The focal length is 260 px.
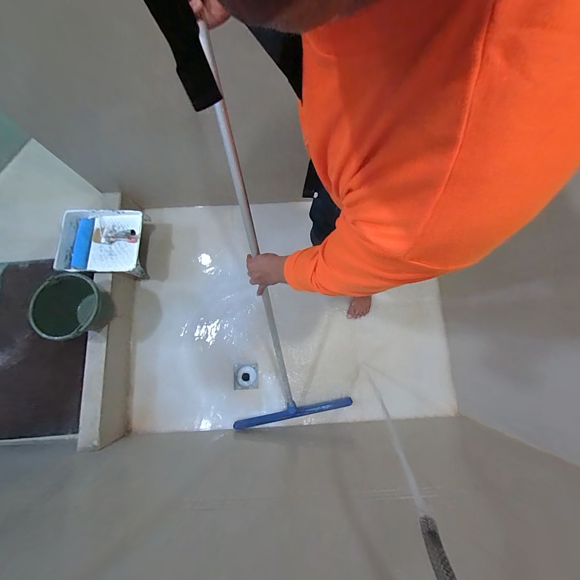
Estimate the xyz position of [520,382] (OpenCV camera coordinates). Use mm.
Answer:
(895, 358, 1000)

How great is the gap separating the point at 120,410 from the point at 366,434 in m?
1.117

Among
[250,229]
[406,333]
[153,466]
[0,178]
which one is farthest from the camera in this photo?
[0,178]

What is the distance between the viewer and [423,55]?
13.3 centimetres

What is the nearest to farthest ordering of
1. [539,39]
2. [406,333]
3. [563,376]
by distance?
1. [539,39]
2. [563,376]
3. [406,333]

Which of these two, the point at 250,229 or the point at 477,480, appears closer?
the point at 250,229

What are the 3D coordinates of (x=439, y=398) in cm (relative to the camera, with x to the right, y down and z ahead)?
(71.1, 51.5, 122.7)

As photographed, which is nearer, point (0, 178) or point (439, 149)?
point (439, 149)

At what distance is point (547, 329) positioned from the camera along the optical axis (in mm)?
953

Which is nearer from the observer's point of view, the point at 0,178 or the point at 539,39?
the point at 539,39

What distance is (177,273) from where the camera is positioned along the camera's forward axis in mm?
1420

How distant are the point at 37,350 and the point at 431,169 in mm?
1994

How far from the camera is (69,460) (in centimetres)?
98.1

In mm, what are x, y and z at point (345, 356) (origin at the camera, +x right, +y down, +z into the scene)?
(277, 330, 1284)

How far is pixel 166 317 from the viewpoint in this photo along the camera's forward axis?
4.422 ft

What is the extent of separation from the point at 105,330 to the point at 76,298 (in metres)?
0.172

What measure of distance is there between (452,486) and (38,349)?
2.119m

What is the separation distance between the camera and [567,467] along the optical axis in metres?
0.778

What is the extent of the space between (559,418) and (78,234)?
81.29 inches

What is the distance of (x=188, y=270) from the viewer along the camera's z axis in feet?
4.728

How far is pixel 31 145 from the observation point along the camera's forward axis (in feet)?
5.146

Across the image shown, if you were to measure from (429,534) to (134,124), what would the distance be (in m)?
1.780

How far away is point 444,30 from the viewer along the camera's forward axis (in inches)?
4.84
